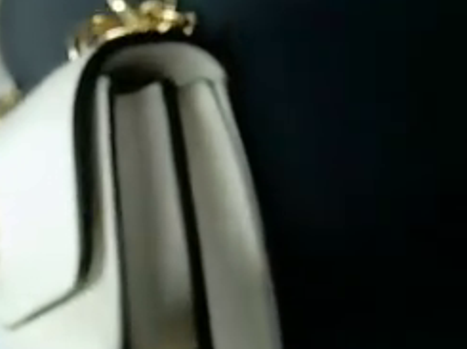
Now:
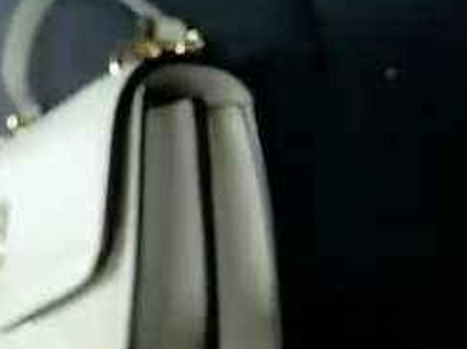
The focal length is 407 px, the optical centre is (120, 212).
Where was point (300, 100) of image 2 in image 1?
moved
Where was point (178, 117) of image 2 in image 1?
moved
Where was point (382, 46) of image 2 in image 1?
moved
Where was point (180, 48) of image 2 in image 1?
moved
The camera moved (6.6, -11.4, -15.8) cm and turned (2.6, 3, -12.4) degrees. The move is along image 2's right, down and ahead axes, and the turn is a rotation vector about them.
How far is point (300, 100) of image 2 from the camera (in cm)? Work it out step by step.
Same point in image 1: it moved, so can't triangulate
Depth by eye ~ 10.8 cm
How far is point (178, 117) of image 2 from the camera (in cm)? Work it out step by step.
Same point in image 1: it moved, so can't triangulate
Depth by eye ~ 12.2 cm
